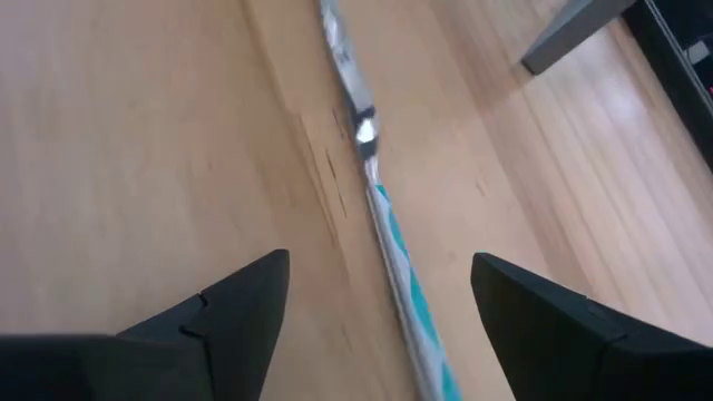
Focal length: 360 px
The sideways and vertical offset from the gripper's axis to the thin silvery-blue stick at (x=359, y=117) is 8 mm left and 34 mm up.
The along-axis distance from the fingertips to the thin silvery-blue stick at (x=359, y=117) works out to 70 mm.
